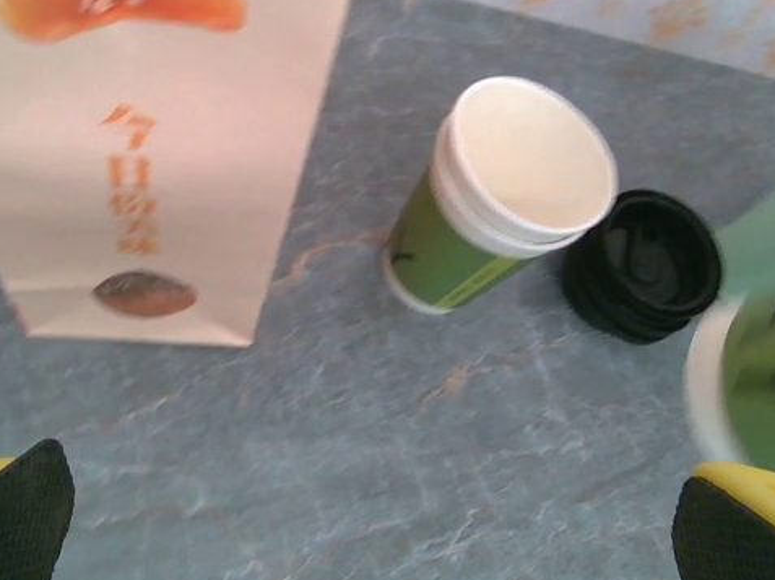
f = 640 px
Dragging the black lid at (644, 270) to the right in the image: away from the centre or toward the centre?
Away from the centre

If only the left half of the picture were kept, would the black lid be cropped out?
Yes

